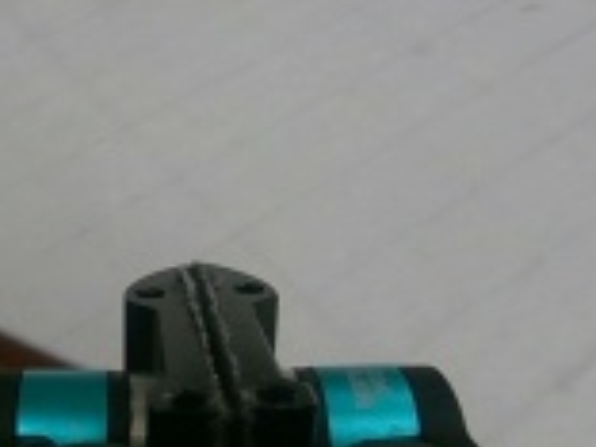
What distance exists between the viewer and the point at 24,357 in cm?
13.3

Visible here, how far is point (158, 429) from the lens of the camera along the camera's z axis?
0.072 m

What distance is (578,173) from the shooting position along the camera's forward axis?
0.192m

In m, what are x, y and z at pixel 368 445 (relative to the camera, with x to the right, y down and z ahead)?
(0.006, 0.019, 0.074)

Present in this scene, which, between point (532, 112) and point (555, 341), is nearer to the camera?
point (555, 341)

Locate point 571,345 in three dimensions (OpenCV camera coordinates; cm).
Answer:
(4.8, 2.3, 16.2)

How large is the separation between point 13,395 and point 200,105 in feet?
0.400

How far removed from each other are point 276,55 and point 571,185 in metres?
0.070

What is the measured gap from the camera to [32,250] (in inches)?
6.33

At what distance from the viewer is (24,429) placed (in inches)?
3.00

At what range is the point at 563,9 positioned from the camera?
0.228 meters

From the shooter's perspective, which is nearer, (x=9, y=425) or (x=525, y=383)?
(x=9, y=425)

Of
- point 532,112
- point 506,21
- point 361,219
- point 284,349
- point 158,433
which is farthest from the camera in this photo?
point 506,21

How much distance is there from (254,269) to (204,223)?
1.5 centimetres

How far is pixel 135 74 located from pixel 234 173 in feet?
0.127

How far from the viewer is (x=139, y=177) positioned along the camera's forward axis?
17.7cm

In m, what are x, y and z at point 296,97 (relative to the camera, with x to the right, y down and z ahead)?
(-0.001, -0.028, 0.198)

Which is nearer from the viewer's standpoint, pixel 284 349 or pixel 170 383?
pixel 170 383

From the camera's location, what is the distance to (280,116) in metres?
0.193

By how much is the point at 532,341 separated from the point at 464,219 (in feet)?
0.098

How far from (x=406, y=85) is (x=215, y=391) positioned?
13.9 cm

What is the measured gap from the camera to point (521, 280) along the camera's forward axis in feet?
0.560

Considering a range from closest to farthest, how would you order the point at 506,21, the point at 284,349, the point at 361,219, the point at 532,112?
the point at 284,349, the point at 361,219, the point at 532,112, the point at 506,21
